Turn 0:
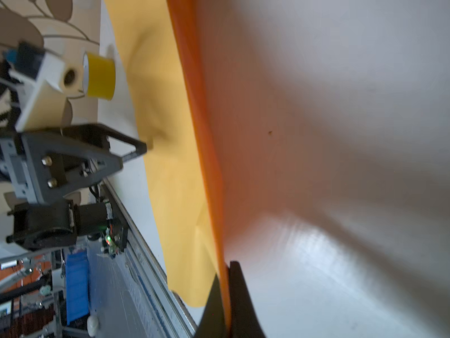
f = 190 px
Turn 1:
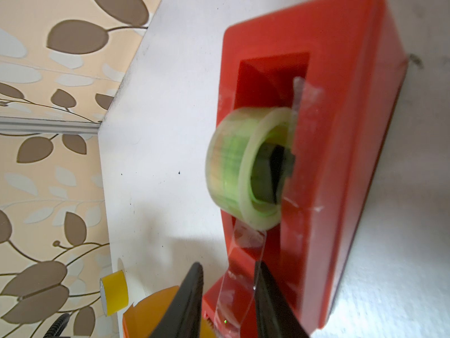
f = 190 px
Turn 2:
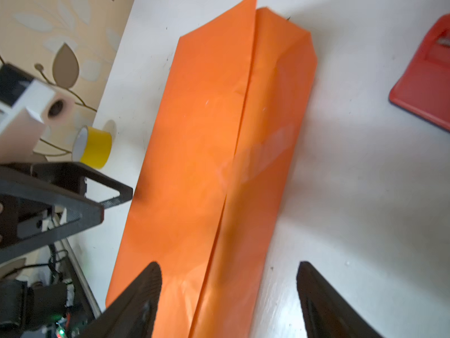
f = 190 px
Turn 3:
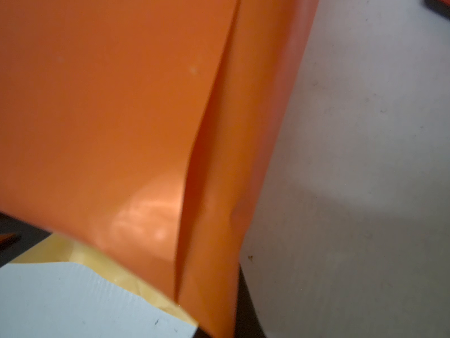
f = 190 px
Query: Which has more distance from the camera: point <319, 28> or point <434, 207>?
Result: I think point <319, 28>.
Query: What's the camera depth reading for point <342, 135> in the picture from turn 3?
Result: Looks like 0.104 meters.
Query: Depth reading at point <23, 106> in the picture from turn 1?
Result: Depth: 0.526 meters.
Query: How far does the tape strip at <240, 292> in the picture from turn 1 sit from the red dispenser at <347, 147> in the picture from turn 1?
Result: Looks like 0.087 meters.
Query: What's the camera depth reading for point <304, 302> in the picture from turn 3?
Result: Somewhere near 0.101 meters.
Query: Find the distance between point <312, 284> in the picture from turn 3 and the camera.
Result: 0.101 meters or so.
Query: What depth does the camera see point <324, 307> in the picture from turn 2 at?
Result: Point <324, 307> in the picture from turn 2 sits about 0.067 meters away.
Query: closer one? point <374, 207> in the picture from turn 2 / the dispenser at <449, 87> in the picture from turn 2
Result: The nearer one is the dispenser at <449, 87> in the picture from turn 2.
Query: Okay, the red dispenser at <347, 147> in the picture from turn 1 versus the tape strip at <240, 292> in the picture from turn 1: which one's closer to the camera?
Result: That would be the red dispenser.
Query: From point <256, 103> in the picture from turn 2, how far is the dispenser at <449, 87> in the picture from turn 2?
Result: Around 0.104 meters, point to point.
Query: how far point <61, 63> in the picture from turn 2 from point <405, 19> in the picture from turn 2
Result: That's roughly 0.735 meters.
